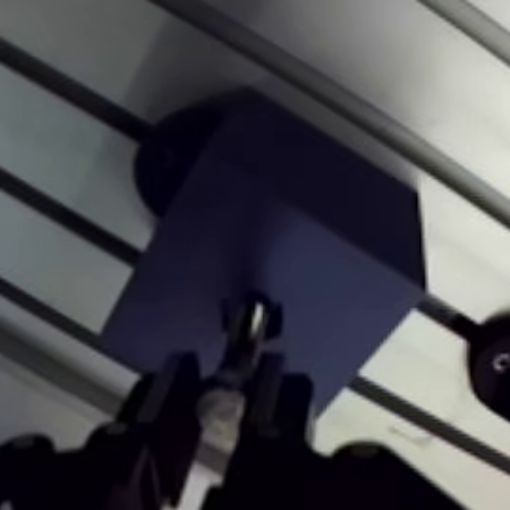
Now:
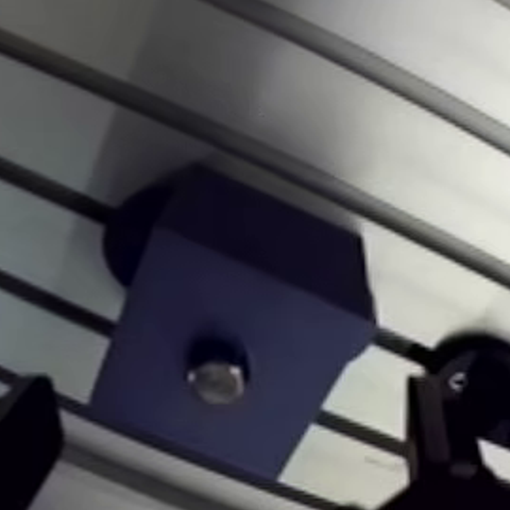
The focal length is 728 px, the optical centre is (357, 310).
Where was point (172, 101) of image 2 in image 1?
[236, 19]
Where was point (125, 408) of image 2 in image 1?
[139, 345]
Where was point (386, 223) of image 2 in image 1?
[448, 182]
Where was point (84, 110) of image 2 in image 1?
[135, 17]
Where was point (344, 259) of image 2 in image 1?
[401, 217]
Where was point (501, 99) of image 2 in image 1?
out of view
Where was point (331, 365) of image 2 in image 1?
[376, 332]
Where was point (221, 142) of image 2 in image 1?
[283, 71]
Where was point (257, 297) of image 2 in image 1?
[309, 249]
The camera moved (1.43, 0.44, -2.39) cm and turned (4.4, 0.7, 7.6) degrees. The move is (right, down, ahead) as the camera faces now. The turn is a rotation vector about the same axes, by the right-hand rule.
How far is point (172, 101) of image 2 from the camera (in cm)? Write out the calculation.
In image 1: (236, 19)
Lens distortion: too large to triangulate
Estimated depth ≈ 26.1 cm
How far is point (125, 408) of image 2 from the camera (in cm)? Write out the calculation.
In image 1: (139, 345)
Lens distortion: too large to triangulate
Estimated depth ≈ 24.1 cm
